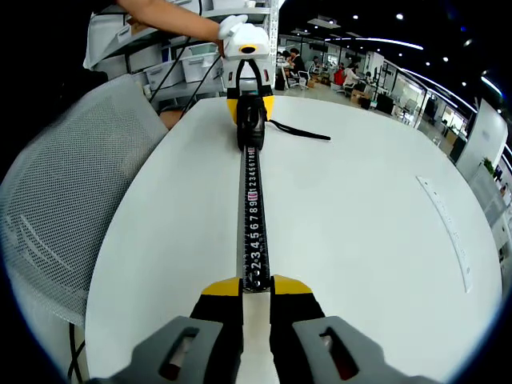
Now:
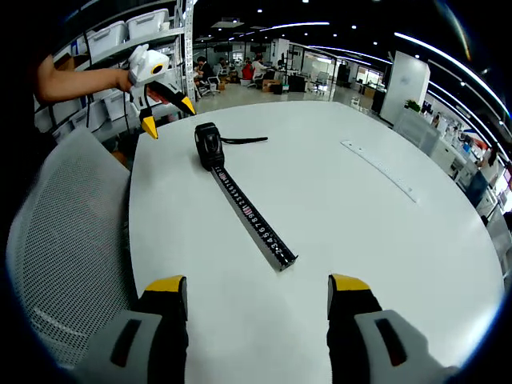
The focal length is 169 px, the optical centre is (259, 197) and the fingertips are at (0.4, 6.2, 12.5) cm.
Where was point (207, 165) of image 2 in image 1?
[241, 142]
